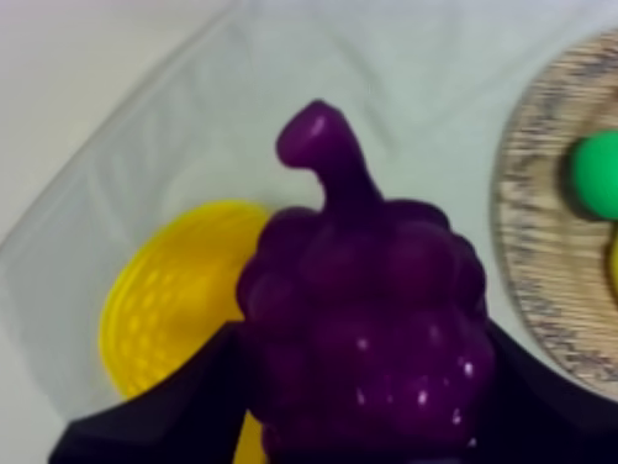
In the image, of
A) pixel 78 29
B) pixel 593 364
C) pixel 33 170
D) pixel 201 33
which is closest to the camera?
pixel 593 364

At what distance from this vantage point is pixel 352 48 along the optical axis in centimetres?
40.3

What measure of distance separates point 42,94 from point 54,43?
6.1 centimetres

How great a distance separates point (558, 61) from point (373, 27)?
165mm

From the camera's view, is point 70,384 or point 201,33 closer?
point 201,33

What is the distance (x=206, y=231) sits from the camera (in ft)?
1.154

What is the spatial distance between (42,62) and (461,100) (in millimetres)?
378

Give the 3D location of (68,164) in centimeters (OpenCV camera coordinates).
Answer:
(-28.3, -7.8, 50.5)

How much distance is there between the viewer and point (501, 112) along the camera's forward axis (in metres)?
0.365

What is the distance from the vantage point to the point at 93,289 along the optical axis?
19.43 inches

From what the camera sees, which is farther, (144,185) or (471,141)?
(144,185)

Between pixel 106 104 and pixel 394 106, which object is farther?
pixel 106 104

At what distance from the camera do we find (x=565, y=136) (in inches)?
13.53

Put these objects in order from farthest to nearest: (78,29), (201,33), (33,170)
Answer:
(33,170)
(201,33)
(78,29)

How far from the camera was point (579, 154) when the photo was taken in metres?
0.310

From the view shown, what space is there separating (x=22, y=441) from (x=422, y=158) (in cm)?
55.3

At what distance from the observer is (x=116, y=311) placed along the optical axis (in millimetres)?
357

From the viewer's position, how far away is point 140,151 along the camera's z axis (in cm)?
47.1

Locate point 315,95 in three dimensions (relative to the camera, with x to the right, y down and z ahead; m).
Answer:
(0.005, -0.121, 0.414)

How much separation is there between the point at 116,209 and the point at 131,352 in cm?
17.2

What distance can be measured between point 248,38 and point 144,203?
19.3cm

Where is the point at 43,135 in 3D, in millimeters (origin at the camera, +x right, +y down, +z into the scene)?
(-288, -104, 450)

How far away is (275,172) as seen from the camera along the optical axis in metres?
0.425
